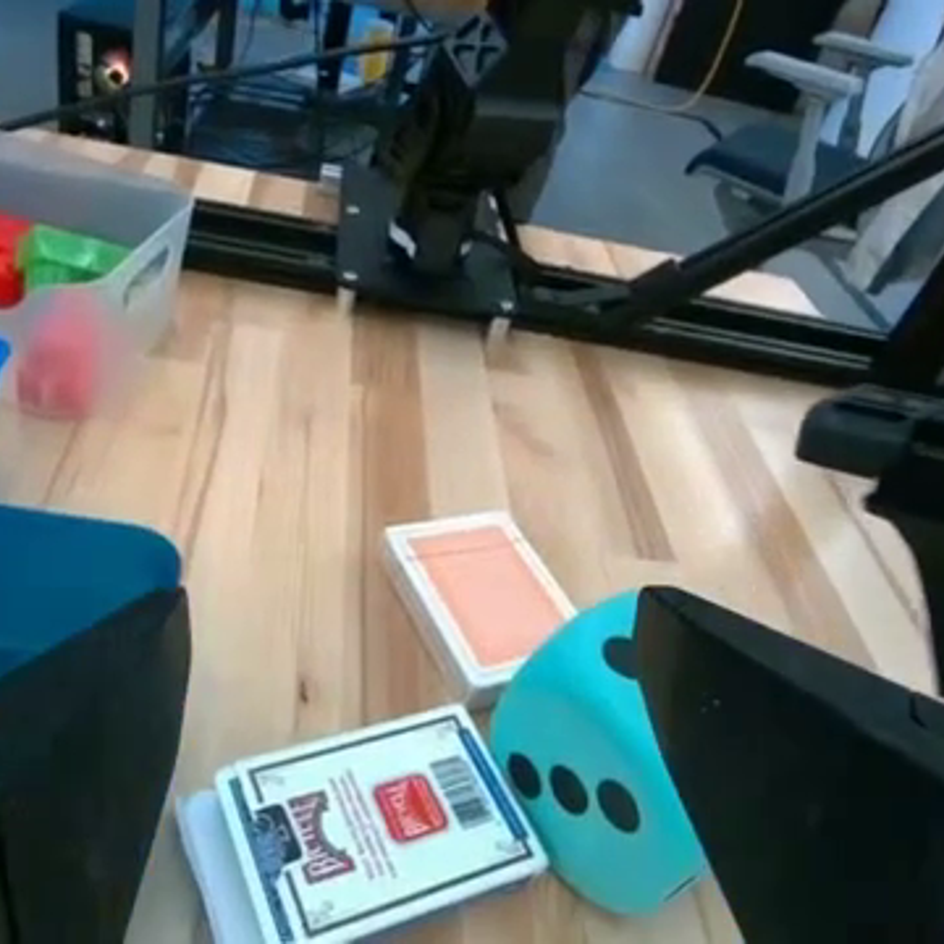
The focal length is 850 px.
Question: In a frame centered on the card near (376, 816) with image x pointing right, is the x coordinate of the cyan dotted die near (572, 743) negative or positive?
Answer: Positive

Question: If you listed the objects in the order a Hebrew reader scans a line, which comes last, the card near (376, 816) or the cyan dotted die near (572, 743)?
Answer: The card

